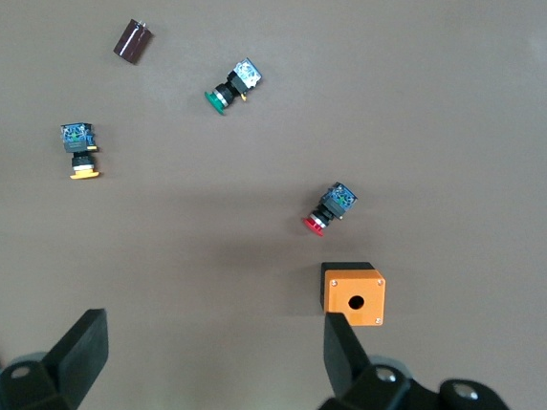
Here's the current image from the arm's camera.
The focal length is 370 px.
Width-wise, the orange box @ column 352, row 286 comes in at 9 cm.
The orange box @ column 352, row 286 is at a depth of 51 cm.
